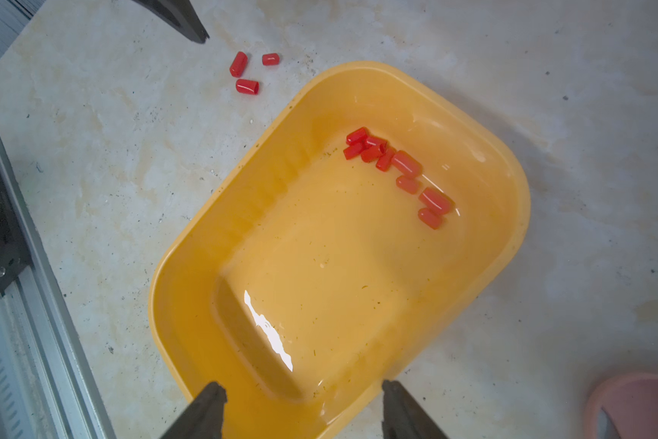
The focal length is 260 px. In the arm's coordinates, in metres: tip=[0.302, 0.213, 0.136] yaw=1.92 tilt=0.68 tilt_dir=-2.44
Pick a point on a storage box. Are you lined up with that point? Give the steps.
Storage box: at (340, 275)
Spot straight below the gripper: (346, 332)
Offset right in the image ≈ -0.004 m
Offset up in the image ≈ 0.044 m
Image right, in the arm's axes = (cos(yaw), sin(yaw)) = (cos(1.92), sin(1.92)) = (-0.342, 0.940)
Image up, in the arm's axes = (-sin(yaw), cos(yaw)) = (-0.940, -0.342)
Move = offset right × image right + offset up × image up = -0.004 × (-0.342, 0.940) + 0.044 × (-0.940, -0.342) = (-0.040, -0.019) m
Goal = tip + move = (0.302, 0.213) + (-0.040, -0.019) = (0.262, 0.194) m
Distance to move = √((-0.040)² + (-0.019)²) = 0.044 m
Lined up (within 0.02 m)? 0.044 ≥ 0.02, so no
